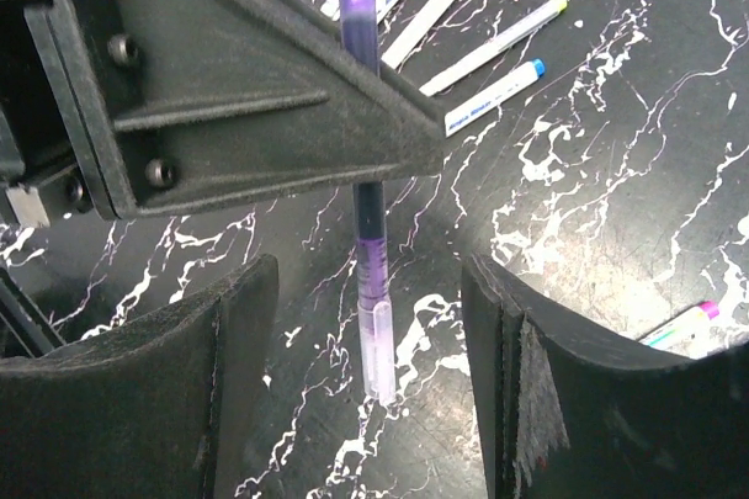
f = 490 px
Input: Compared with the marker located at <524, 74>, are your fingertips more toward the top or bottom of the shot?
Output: The fingertips are closer to the bottom edge than the marker located at <524, 74>.
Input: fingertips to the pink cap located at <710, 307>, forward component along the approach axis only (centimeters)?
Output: 3.8 centimeters along the approach axis.
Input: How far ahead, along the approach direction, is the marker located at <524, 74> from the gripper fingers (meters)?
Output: The marker located at <524, 74> is 0.178 meters ahead.
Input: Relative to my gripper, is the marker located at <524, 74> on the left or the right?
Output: Right, that's it.
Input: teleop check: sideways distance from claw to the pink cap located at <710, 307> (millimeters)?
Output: Roughly 178 millimeters right for the pink cap located at <710, 307>.
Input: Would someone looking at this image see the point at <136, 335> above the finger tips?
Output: No.
